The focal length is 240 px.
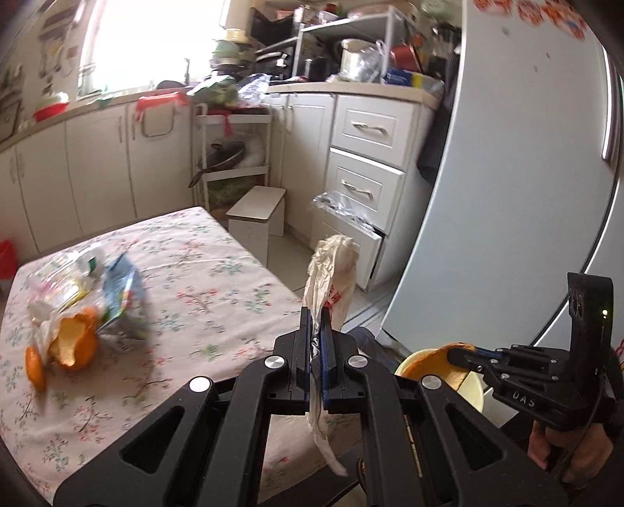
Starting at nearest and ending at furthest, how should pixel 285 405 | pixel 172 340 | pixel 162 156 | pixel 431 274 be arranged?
pixel 285 405 < pixel 172 340 < pixel 431 274 < pixel 162 156

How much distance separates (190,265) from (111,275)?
127 mm

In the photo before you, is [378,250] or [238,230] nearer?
[378,250]

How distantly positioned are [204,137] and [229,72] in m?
0.772

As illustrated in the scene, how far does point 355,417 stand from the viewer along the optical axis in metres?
0.181

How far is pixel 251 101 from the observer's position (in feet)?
3.208

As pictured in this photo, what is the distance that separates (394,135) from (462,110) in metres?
0.305

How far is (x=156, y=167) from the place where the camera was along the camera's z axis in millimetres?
1027

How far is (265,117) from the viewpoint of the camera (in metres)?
1.039

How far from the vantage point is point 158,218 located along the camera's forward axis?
1.411ft

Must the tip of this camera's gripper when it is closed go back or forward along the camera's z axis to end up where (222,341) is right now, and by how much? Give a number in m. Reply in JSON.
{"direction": "forward", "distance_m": 0.100}

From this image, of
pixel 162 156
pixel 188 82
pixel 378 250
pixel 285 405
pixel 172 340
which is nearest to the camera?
pixel 285 405

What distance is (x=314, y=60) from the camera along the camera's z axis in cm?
97.2

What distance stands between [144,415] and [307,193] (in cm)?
100.1

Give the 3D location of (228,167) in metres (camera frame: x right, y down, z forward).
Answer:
(-0.401, -0.427, 1.079)

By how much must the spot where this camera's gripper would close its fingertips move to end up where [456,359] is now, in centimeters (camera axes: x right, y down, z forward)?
(12.9, 5.9, 3.8)

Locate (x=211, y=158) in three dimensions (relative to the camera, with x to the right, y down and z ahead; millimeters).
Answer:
(-492, -475, 1052)

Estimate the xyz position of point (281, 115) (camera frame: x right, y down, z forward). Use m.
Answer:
(-0.141, -0.678, 1.031)

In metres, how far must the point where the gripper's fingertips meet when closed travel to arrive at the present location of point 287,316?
0.147

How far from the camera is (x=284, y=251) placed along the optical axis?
3.788 feet

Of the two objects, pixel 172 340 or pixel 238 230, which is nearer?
pixel 172 340

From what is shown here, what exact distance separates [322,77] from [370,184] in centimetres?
74.8

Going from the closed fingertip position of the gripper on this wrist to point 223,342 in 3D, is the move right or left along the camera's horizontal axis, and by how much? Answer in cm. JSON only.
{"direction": "left", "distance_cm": 9.1}

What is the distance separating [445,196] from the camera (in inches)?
17.54

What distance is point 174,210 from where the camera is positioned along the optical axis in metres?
1.226

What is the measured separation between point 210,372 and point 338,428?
0.129 m

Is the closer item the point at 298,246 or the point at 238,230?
the point at 238,230
